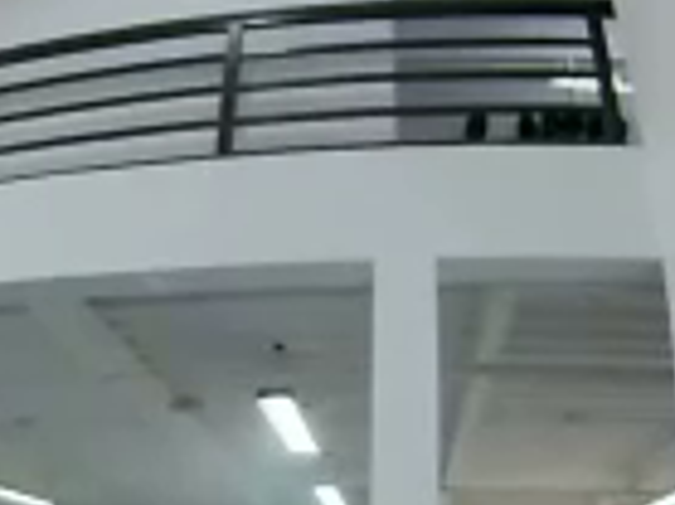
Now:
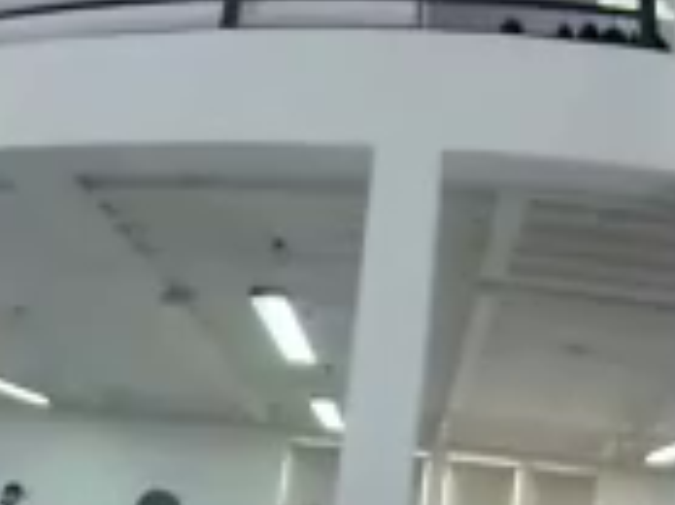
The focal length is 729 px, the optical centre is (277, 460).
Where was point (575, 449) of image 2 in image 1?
out of view
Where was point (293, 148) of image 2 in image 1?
[297, 266]
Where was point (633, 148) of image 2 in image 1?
[613, 241]
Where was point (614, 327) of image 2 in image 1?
[603, 394]
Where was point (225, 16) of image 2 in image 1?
[219, 144]
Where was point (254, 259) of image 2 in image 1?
[257, 363]
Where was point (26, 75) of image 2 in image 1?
[36, 208]
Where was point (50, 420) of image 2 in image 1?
out of view
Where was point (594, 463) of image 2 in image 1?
out of view
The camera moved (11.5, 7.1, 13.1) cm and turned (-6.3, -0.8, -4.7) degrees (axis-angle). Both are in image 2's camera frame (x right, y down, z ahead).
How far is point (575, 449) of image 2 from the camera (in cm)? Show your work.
Match in image 1: out of view, so can't triangulate
Estimated depth ≈ 544.8 cm
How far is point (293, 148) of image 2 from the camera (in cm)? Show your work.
Match in image 1: (297, 266)
Lens distortion: too large to triangulate
Estimated depth ≈ 217.8 cm
